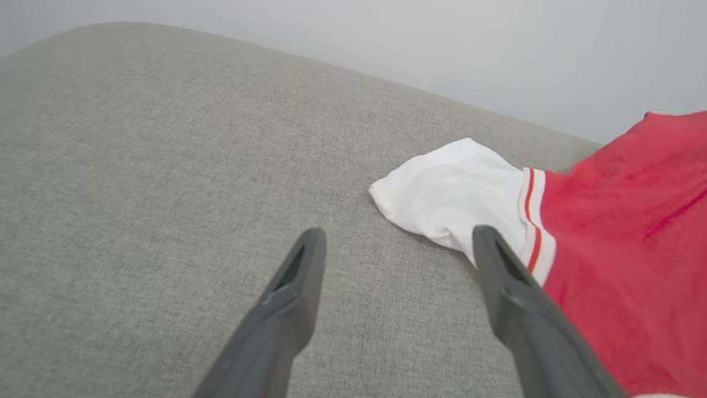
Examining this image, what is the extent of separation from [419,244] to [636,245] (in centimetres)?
14.9

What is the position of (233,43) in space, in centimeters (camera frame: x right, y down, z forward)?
(-12.8, -16.7, 40.5)

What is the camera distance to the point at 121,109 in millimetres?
283

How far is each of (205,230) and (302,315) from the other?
14.8cm

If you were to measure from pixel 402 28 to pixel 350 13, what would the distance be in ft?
0.248

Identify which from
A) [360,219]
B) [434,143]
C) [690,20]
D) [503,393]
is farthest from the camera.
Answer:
[690,20]

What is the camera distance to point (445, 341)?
189 mm

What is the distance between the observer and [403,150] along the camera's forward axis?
0.985 feet

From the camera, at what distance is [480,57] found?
52.3cm

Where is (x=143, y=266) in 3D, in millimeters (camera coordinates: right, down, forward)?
(-101, 33, 193)

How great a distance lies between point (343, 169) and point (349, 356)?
0.132 m

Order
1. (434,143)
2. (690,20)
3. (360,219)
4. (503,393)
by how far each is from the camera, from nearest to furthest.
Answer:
(503,393) < (360,219) < (434,143) < (690,20)

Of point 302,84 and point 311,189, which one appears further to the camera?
point 302,84

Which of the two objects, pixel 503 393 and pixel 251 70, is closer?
pixel 503 393

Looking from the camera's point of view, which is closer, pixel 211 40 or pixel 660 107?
pixel 211 40

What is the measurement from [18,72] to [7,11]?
38.2 centimetres

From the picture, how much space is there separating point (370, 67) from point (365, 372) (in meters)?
0.468

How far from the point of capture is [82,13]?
1.792 ft

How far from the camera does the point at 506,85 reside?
0.547 meters

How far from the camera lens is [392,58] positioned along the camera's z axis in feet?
1.771

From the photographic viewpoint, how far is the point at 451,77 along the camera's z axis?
1.799ft

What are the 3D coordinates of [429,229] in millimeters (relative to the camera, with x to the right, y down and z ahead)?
(48, 19, 231)

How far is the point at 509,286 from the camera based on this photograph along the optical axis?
0.077 m
